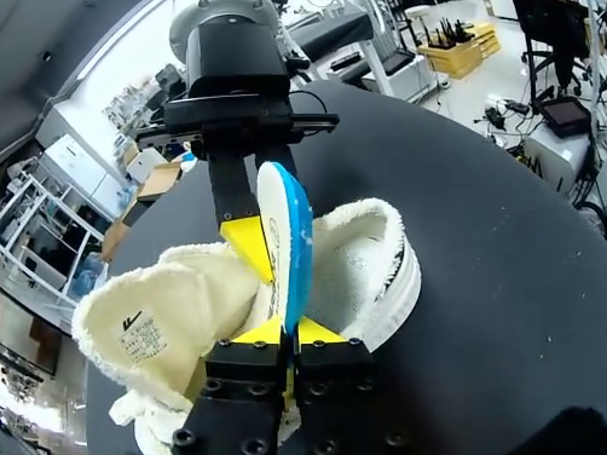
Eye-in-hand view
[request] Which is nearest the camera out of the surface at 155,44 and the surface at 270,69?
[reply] The surface at 270,69.
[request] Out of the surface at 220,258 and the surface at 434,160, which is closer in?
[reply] The surface at 220,258.
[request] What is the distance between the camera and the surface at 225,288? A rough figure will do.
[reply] 14 cm.
